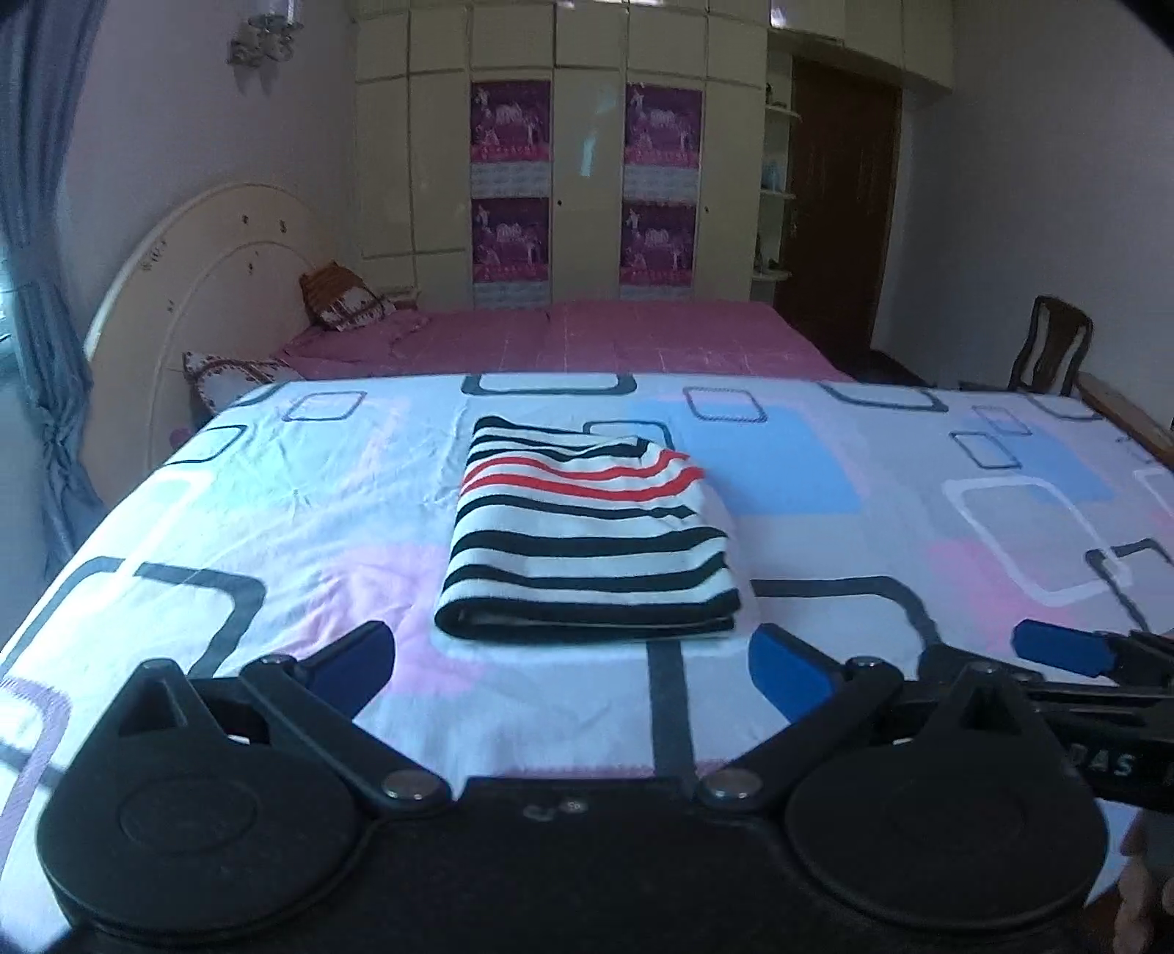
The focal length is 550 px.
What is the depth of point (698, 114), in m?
2.155
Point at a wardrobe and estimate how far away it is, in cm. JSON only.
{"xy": [558, 169], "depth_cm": 229.7}
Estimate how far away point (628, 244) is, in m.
2.535
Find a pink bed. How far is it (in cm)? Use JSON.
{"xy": [573, 338], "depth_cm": 169.6}
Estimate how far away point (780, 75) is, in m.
2.276
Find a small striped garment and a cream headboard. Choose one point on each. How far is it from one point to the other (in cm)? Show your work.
Small striped garment: at (588, 536), depth ≈ 40.6 cm
Cream headboard: at (206, 294), depth ≈ 112.6 cm
Difference in the image plane ≈ 113.3 cm
Depth difference = 112.6 - 40.6 = 72.0 cm
Distance = sqrt(difference in the image plane^2 + depth difference^2) = sqrt(113.3^2 + 72.0^2) = 134.2 cm
